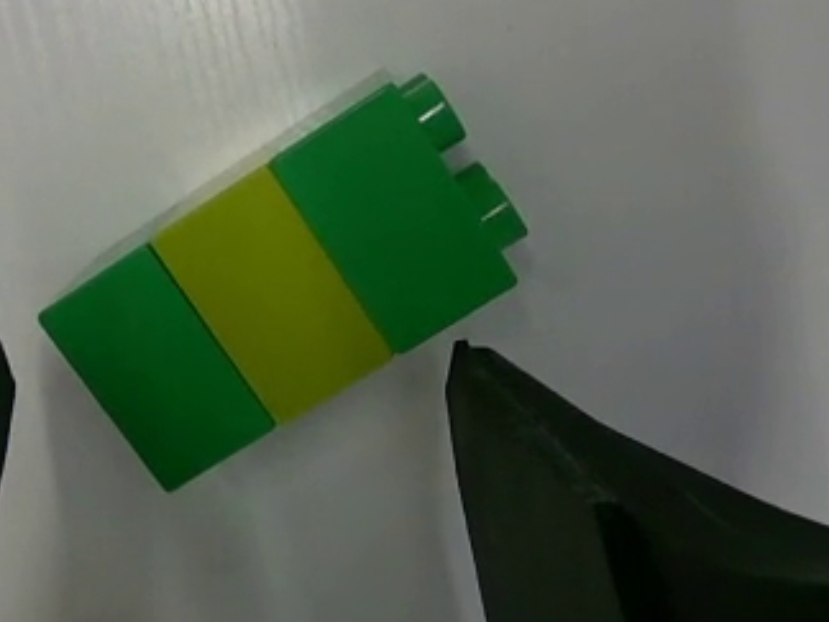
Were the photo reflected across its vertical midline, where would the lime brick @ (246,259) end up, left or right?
Right
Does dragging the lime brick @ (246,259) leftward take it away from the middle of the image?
Yes
